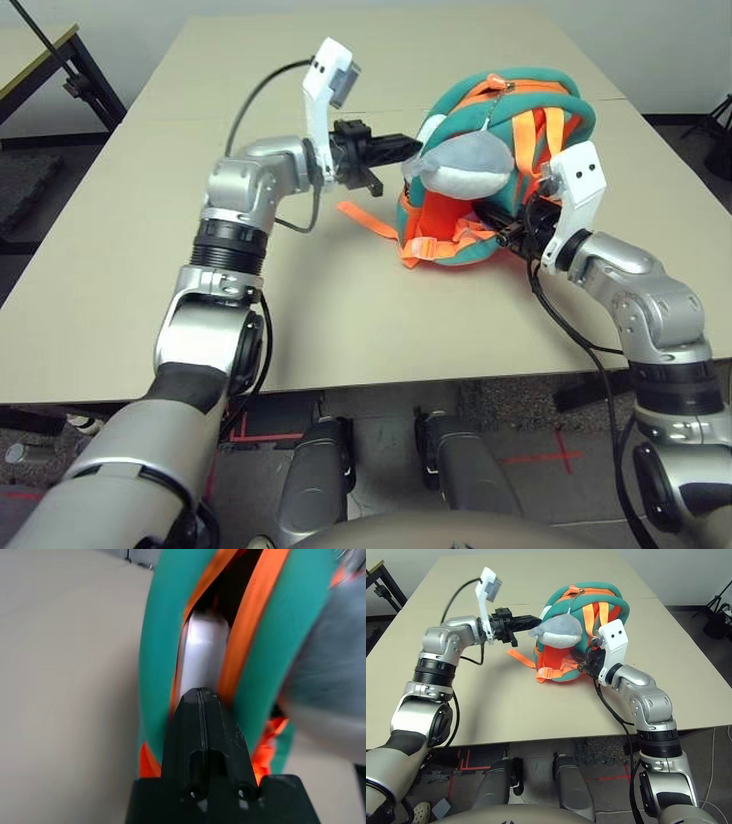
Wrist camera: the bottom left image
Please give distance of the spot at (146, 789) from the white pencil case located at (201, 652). About 3 in
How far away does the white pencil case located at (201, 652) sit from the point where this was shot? About 5 in
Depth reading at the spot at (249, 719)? About 4 in
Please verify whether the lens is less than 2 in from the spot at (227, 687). No
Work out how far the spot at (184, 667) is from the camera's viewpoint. About 5 in
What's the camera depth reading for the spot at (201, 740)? About 3 in
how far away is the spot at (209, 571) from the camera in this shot About 4 in
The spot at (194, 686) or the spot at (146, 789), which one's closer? The spot at (146, 789)
